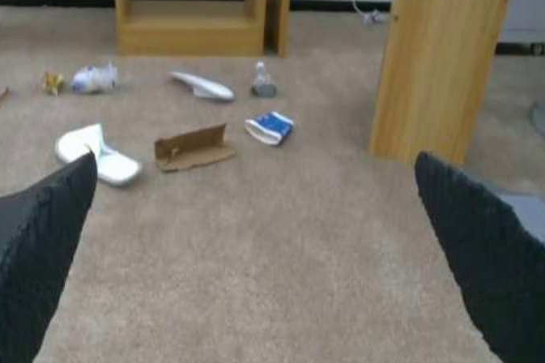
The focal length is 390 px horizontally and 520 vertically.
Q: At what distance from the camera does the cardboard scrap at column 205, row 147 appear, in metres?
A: It's about 1.045 metres away.
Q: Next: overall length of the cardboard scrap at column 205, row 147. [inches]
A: 7.8 inches or so.
